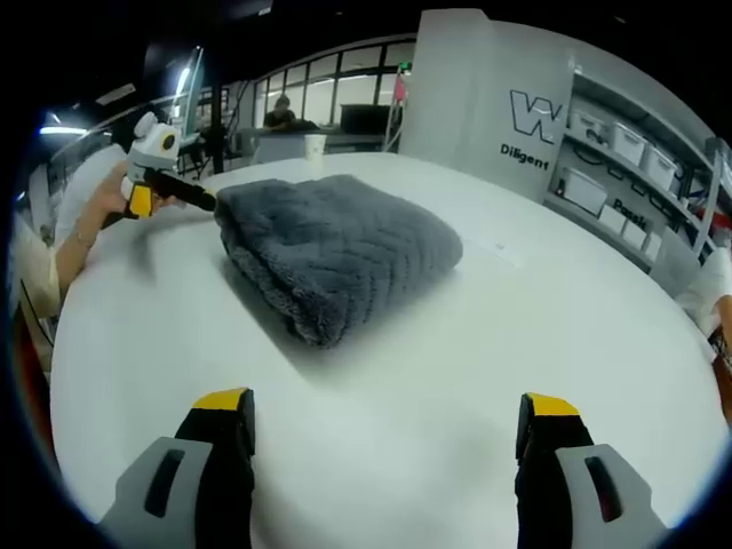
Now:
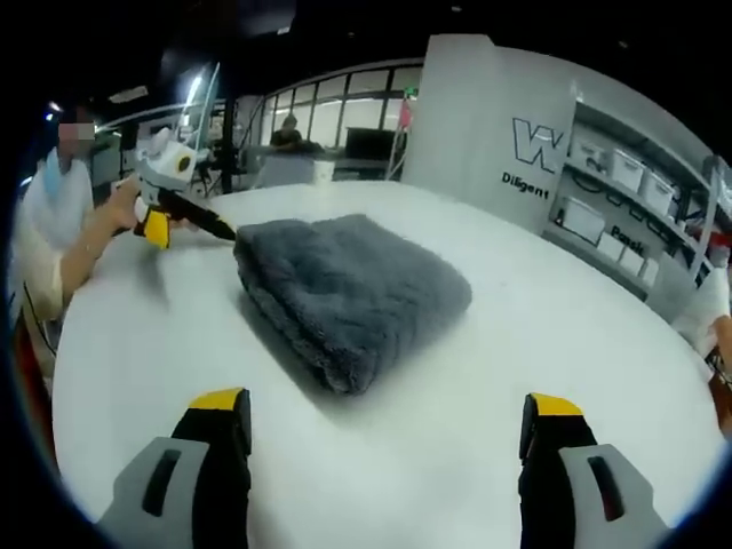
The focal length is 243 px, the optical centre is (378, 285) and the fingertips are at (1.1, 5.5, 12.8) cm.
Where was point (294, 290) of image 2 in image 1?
[269, 243]
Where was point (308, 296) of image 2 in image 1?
[282, 248]
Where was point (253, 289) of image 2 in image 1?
[232, 249]
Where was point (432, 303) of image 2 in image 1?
[415, 249]
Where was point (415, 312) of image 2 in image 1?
[395, 257]
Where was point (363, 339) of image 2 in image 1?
[333, 282]
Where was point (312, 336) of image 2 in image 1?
[283, 284]
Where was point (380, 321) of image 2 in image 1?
[354, 264]
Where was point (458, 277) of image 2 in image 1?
[446, 228]
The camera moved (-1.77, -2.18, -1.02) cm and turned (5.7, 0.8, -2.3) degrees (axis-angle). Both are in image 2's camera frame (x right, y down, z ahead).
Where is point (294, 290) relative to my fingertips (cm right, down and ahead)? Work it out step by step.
In image 1: (269, 243)
Lens distortion: too large to triangulate
Depth ≈ 17.3 cm
Right of the camera ≈ -6.2 cm
Down from the camera ≈ 0.4 cm
From the fingertips = (right, down, depth) − fingertips = (-6.2, 0.4, 17.3) − (1.1, 5.5, 12.8) = (-7.3, -5.1, 4.5) cm
Between the fingers? no
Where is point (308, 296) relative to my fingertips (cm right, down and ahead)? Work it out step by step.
In image 1: (282, 248)
Lens distortion: too large to triangulate
Depth ≈ 16.9 cm
Right of the camera = (x − centre x) × depth / focal length = (308 − 378) × 16.9 / 243 = -4.9 cm
Down from the camera = (y − centre y) × depth / focal length = (296 − 285) × 16.9 / 243 = 0.8 cm
From the fingertips = (right, down, depth) − fingertips = (-4.9, 0.8, 16.9) − (1.1, 5.5, 12.8) = (-6.0, -4.7, 4.1) cm
Between the fingers? no
